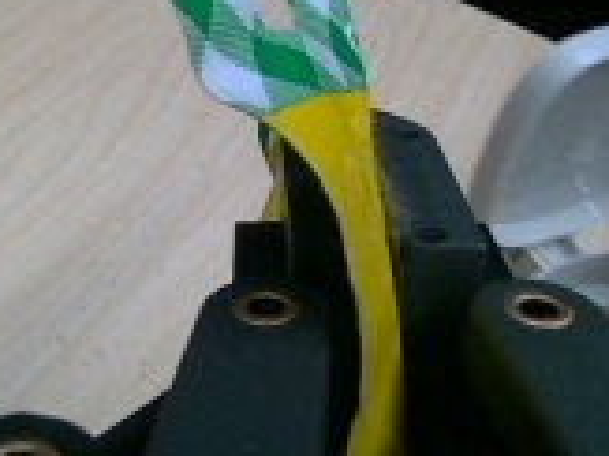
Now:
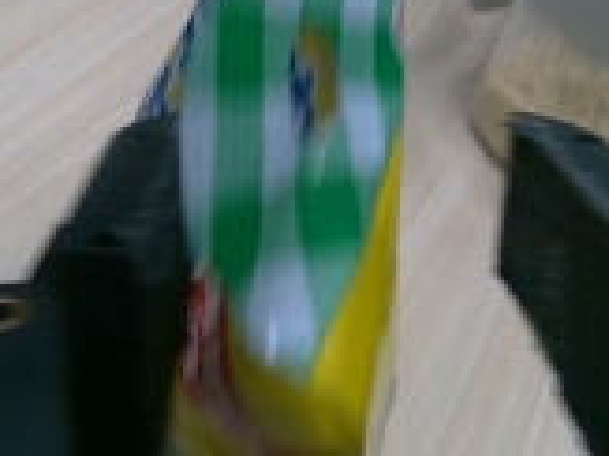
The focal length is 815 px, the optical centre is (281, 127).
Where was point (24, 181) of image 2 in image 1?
out of view
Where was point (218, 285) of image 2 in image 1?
out of view
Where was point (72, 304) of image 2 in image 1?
on the gripper
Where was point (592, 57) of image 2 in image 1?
out of view
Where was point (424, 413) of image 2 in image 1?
out of view
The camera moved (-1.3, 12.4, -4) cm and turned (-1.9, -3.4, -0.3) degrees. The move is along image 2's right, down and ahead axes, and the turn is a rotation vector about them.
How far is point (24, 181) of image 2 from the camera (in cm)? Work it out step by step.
Match in image 1: out of view, so can't triangulate
Estimated depth: about 28.9 cm
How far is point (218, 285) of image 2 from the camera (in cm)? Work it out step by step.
Match in image 1: out of view, so can't triangulate
Estimated depth: about 9.2 cm
